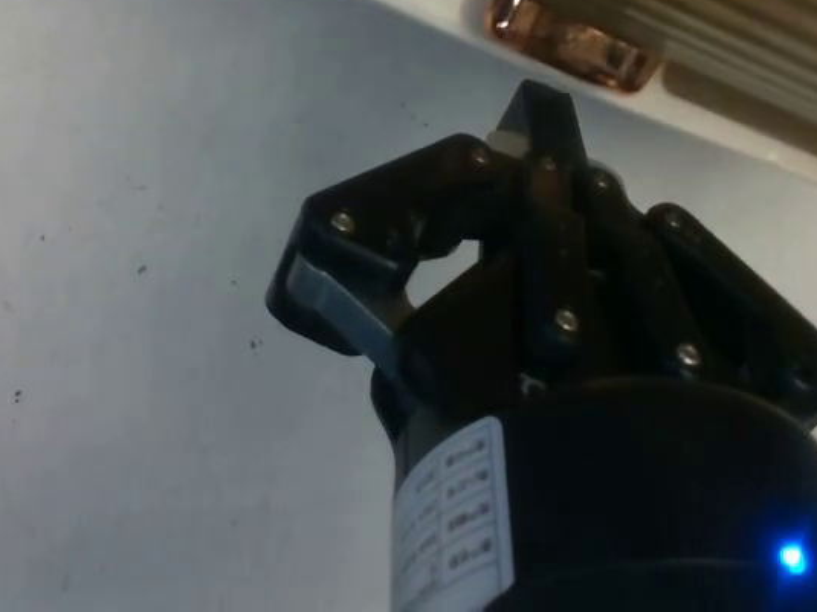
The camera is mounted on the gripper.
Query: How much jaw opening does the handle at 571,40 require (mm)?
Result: Best guess: 12 millimeters.
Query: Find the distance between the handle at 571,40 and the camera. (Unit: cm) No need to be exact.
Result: It's about 23 centimeters away.
